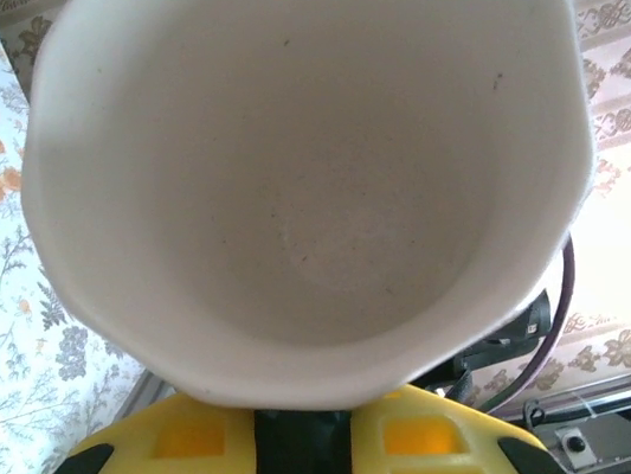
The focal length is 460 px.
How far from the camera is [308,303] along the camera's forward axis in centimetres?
11.9

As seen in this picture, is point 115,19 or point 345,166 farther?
point 345,166

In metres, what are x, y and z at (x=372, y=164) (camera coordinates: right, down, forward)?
(0.015, -0.020, 0.124)

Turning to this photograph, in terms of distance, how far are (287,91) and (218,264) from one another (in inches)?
1.83

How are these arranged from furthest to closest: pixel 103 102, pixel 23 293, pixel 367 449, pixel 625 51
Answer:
pixel 625 51
pixel 23 293
pixel 103 102
pixel 367 449

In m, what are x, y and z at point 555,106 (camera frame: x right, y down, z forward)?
(0.036, -0.020, 0.070)

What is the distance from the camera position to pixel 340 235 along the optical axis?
12.8 centimetres

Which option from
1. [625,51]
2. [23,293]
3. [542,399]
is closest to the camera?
[23,293]

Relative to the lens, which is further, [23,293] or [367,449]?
[23,293]

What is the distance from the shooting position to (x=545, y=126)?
0.07 meters

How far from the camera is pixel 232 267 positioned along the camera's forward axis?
0.381 ft

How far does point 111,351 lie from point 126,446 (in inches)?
23.35

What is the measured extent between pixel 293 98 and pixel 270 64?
0.036ft

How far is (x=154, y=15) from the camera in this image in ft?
0.28

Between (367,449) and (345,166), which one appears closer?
(367,449)

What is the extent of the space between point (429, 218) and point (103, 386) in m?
0.56

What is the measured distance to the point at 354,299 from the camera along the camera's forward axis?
121 mm

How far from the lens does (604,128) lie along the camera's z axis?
0.64m

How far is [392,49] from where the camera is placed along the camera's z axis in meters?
0.10

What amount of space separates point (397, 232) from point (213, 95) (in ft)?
0.19

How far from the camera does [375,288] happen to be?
0.12 meters

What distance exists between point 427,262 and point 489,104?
0.137 ft

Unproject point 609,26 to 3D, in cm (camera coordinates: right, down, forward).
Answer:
(38.6, -27.7, 60.7)
